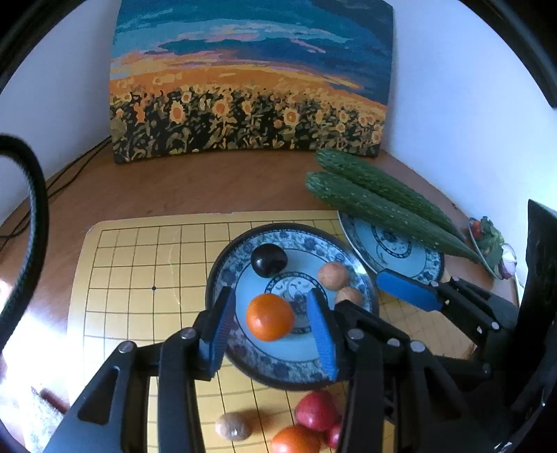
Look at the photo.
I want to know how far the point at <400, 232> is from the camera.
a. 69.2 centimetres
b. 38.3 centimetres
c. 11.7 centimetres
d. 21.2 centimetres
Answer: d
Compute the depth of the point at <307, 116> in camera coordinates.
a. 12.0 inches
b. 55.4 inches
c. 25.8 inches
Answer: a
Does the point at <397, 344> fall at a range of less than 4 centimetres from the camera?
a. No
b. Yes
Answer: a
